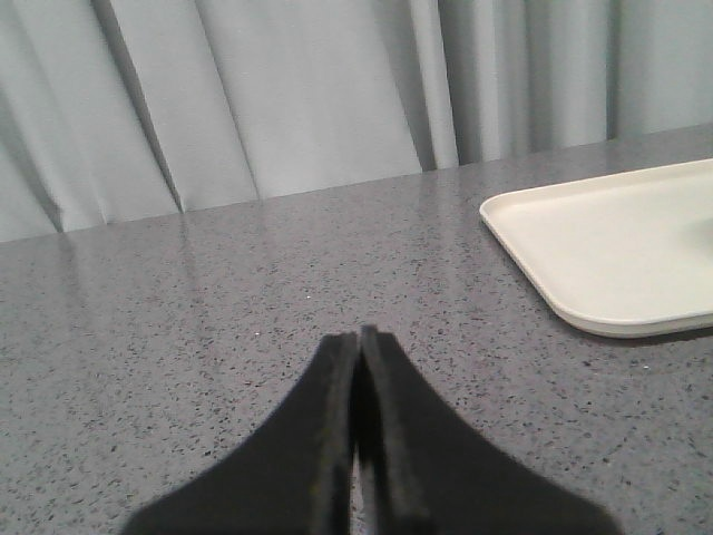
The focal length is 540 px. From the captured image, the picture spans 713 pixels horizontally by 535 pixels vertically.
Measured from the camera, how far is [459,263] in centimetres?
38.3

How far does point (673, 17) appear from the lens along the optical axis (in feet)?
1.962

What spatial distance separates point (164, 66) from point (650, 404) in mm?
521

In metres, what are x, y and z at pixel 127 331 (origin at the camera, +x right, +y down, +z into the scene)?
(-0.154, 0.059, 0.368)

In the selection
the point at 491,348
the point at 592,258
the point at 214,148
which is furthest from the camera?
the point at 214,148

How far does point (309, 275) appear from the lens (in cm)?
40.5

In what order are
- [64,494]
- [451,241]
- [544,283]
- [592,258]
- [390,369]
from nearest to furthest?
[390,369]
[64,494]
[544,283]
[592,258]
[451,241]

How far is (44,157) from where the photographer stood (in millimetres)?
606

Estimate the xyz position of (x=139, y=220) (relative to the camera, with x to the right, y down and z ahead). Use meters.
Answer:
(-0.248, -0.026, 0.626)

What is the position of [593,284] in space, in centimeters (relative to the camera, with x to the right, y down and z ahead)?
(13.8, 2.5, 32.1)

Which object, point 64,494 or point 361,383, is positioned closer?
point 361,383

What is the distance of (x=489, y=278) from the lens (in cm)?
35.5

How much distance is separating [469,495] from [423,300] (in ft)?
0.923

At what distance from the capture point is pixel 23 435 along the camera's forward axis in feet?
0.908

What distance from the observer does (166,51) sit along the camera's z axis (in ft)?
1.819

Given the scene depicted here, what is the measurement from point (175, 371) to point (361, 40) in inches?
16.02

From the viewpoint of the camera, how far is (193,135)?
1.943ft

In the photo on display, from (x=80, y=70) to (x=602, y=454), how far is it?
57.3cm

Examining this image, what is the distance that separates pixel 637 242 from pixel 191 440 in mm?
298

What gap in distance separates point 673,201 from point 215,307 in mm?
349

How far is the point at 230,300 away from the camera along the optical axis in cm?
38.8

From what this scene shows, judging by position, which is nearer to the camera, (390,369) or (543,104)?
(390,369)

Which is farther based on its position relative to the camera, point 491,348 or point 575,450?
point 491,348
